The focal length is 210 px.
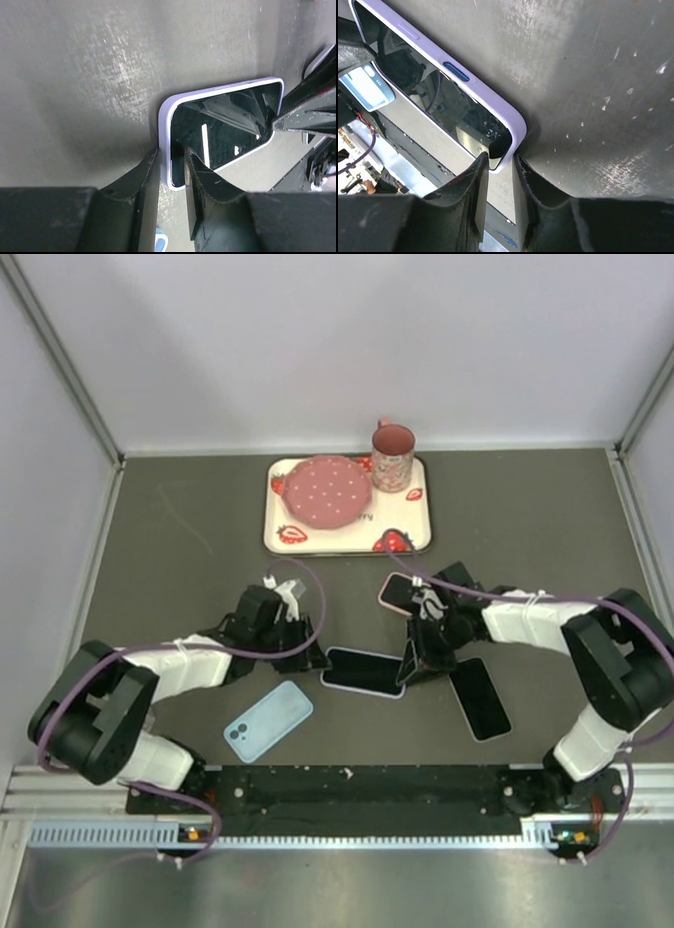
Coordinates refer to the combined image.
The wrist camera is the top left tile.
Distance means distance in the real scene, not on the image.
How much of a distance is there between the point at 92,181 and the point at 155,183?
6.0cm

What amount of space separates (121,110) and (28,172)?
5.8cm

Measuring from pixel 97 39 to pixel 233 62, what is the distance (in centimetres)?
11.4

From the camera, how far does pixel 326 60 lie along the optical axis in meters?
0.196

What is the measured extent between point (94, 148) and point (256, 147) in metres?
0.170

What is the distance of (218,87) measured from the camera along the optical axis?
0.536 feet

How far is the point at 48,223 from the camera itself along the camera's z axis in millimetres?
31

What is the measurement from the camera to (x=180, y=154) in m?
0.152

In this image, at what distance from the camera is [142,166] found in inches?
4.10

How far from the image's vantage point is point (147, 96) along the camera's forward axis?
0.133 meters

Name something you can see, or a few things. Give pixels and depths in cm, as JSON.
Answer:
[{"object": "glossy black phone", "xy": [226, 126], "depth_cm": 17.7}]

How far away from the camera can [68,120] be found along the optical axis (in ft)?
0.353

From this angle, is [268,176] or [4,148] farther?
[268,176]

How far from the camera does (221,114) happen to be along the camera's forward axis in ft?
0.554

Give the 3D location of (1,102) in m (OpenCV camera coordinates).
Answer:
(-0.074, -0.011, 0.089)

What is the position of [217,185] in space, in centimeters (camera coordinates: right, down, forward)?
(1.8, 2.3, 8.0)

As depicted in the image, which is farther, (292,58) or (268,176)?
(268,176)

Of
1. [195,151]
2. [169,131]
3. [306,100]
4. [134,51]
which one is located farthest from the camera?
[306,100]
